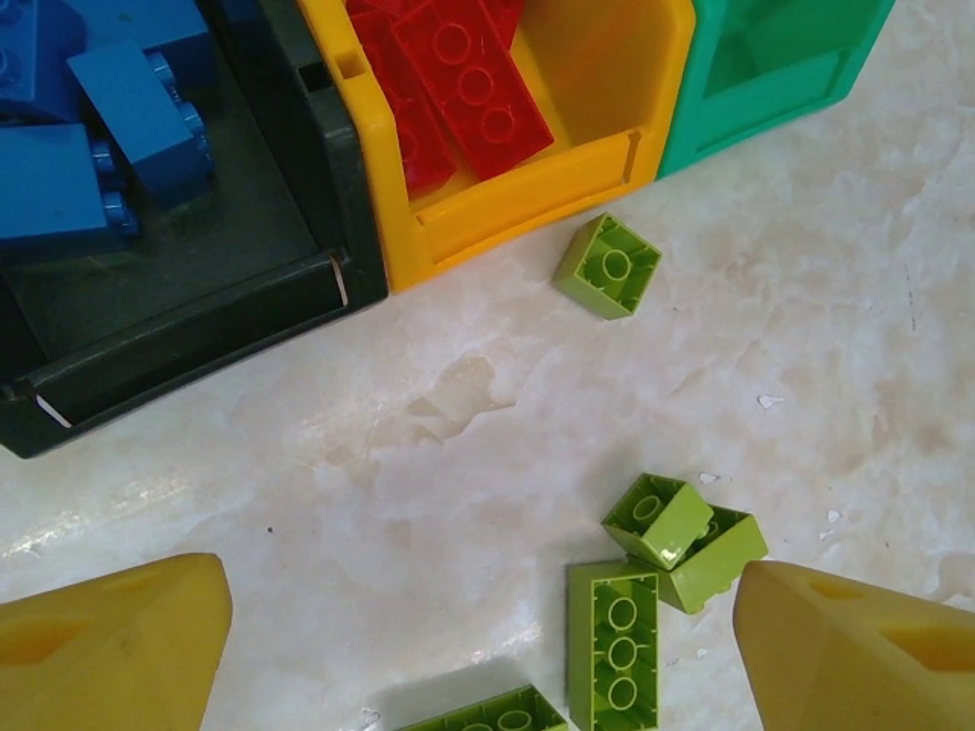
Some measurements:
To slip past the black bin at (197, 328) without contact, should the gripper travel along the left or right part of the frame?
right
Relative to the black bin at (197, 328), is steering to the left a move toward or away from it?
toward
